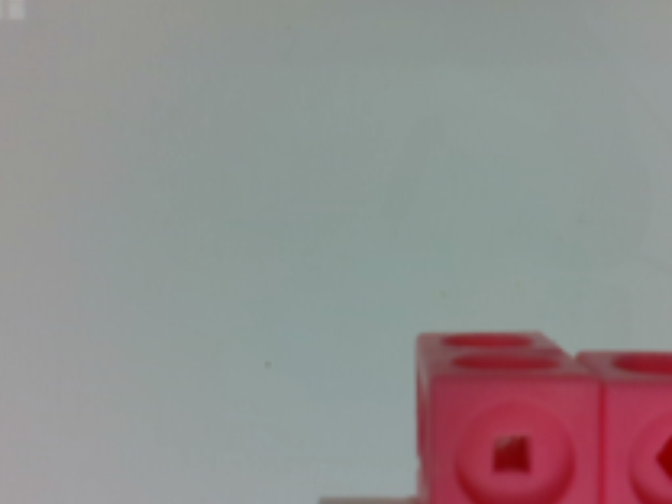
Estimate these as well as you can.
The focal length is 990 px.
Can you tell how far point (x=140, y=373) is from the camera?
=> 298 mm.
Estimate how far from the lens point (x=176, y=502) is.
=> 298 mm.
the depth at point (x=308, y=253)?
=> 294 mm.
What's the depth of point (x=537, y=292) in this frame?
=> 290 mm.
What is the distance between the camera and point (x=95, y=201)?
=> 297 mm.
